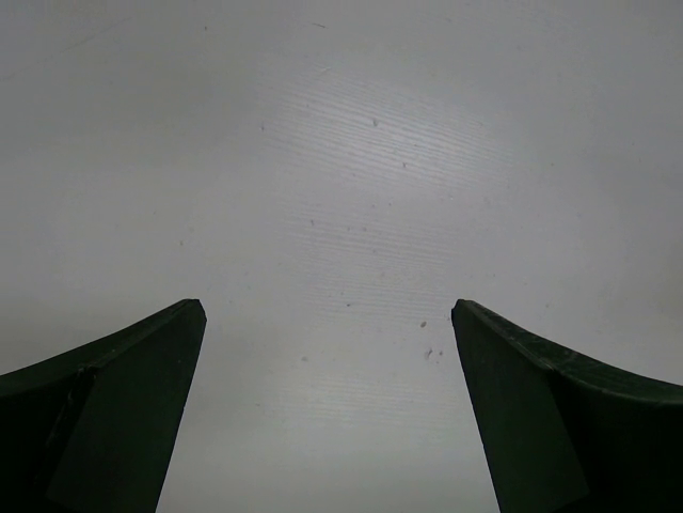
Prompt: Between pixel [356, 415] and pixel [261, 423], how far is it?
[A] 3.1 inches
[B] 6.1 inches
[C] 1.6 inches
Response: [A] 3.1 inches

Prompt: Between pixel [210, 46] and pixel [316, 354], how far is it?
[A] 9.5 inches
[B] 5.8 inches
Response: [A] 9.5 inches

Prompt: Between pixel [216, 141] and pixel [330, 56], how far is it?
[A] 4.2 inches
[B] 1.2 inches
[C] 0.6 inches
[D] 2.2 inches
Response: [A] 4.2 inches

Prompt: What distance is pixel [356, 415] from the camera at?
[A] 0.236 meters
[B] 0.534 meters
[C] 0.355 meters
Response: [C] 0.355 meters

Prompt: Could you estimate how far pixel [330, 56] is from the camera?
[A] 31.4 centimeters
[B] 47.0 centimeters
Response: [A] 31.4 centimeters

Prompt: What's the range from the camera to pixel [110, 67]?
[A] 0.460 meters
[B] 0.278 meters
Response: [B] 0.278 meters

